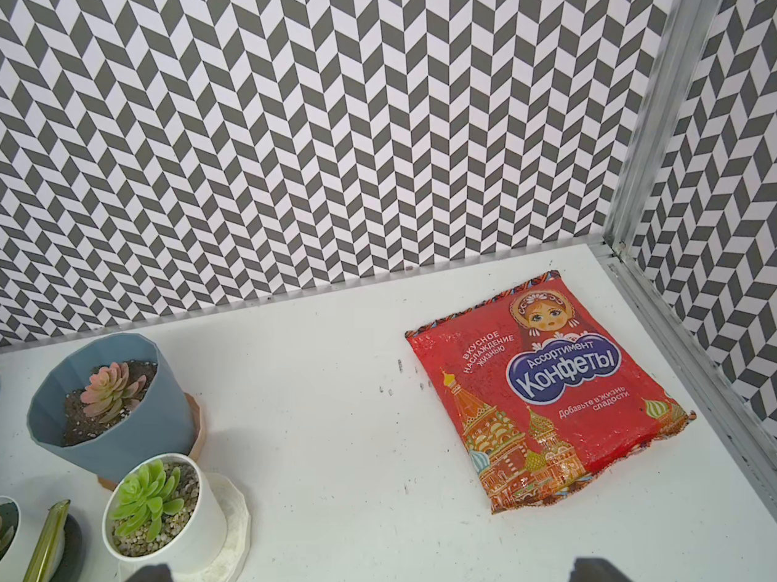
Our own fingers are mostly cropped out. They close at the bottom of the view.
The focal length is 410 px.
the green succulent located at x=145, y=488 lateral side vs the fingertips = left
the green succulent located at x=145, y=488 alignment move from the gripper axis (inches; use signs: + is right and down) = -7.3, 7.4
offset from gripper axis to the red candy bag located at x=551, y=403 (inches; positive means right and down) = 8.1, 6.2
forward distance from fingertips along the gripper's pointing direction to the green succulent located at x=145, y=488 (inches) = 8.3
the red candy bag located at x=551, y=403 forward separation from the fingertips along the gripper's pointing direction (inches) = 11.5
